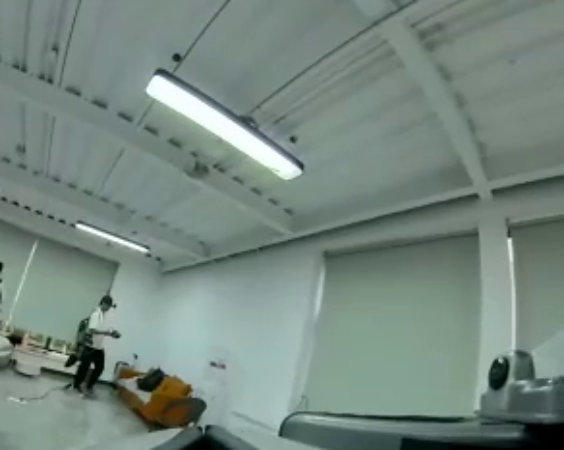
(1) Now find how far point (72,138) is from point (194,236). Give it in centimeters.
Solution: 236.9 cm
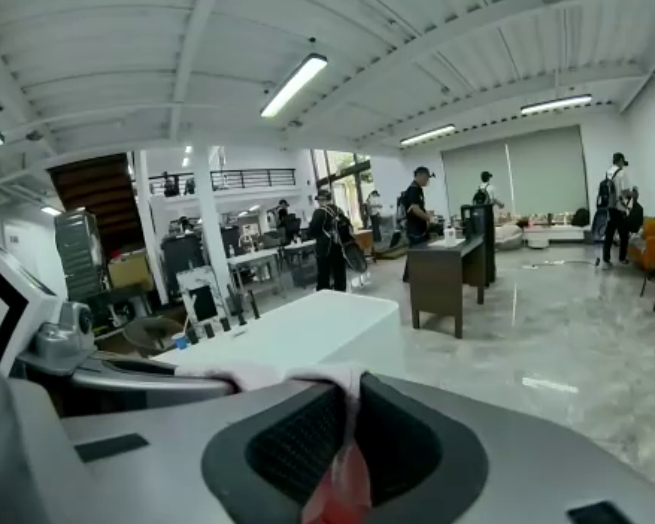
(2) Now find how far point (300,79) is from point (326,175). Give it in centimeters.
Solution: 304.2 cm
